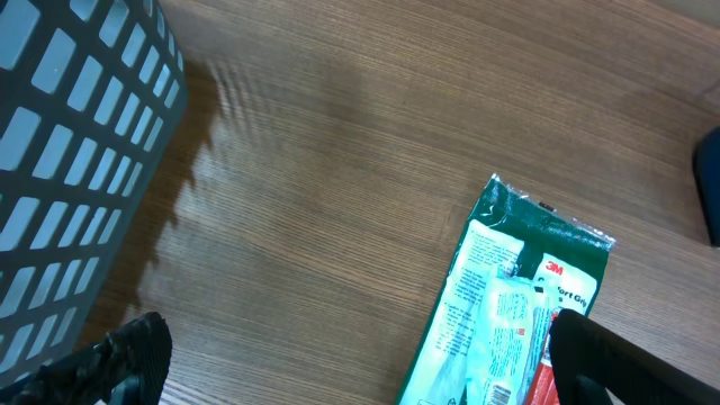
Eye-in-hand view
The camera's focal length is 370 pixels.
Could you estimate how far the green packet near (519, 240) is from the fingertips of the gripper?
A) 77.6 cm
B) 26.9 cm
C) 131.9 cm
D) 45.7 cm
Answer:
B) 26.9 cm
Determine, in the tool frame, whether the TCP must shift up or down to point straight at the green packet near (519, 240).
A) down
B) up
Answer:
A) down
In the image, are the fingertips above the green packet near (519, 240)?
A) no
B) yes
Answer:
A) no
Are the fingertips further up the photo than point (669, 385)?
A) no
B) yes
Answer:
B) yes
